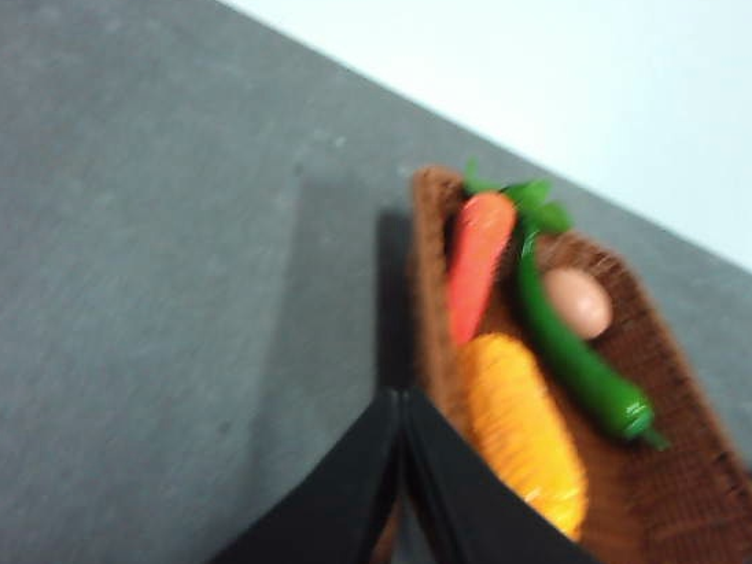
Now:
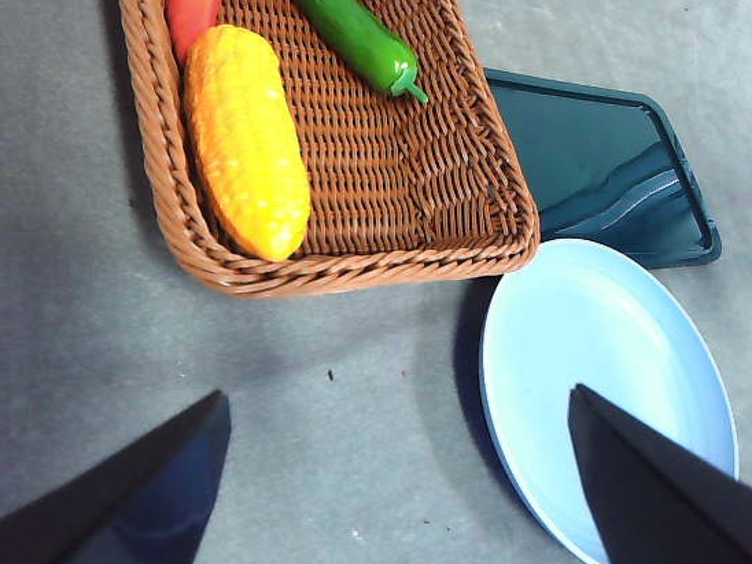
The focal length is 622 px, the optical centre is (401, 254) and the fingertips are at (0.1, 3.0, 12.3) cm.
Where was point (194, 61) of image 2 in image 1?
[466, 356]
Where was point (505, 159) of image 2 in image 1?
out of view
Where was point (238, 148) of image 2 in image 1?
[517, 427]
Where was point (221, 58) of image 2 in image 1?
[494, 357]
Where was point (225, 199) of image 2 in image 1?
[505, 472]
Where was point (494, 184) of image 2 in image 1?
[751, 552]
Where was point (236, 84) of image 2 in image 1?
[511, 377]
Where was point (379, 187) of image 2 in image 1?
[606, 534]
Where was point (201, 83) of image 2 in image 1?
[473, 373]
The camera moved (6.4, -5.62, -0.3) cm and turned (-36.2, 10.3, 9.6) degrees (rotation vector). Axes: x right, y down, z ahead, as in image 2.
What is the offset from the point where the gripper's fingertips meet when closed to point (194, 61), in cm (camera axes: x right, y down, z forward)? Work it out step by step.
Match in image 1: (466, 356)
Lens distortion: small
With the camera's turn undone = (466, 356) rotated by (36.2, -10.3, -9.6) degrees = (333, -64)
Disparity in x = 333 - 194 = 139 px
Pixels from centre = 333 - 401 = -68 px
Depth = (focal length * move right - pixels from centre * move ahead) / disparity = (622 * 6.4 - (-68) * (-0.3)) / 139 = (3980.8 - 20.4) / 139 = 3960.4 / 139 = 28.5 cm
Right of the camera = (x - centre x) * depth / focal length = (194 - 401) * 28.5 / 622 = -9.5 cm
Down from the camera = (y - centre y) * depth / focal length = (61 - 254) * 28.5 / 622 = -8.8 cm
From the fingertips = (right, down, depth) - fingertips = (-9.5, -8.8, 28.5) - (0.1, 3.0, 12.3) = (-9.6, -11.8, 16.2) cm
Is that point where the fingertips would close? no
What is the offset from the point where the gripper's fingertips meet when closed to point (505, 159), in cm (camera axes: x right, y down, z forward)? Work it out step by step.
Match in image 1: out of view, so can't triangulate
Estimated depth: about 35.5 cm
Right of the camera = (x - centre x) * depth / focal length = (505 - 401) * 35.5 / 622 = 5.9 cm
Down from the camera = (y - centre y) * depth / focal length = (159 - 254) * 35.5 / 622 = -5.4 cm
From the fingertips = (right, down, depth) - fingertips = (5.9, -5.4, 35.5) - (0.1, 3.0, 12.3) = (5.8, -8.4, 23.2) cm
Is that point where the fingertips would close? no
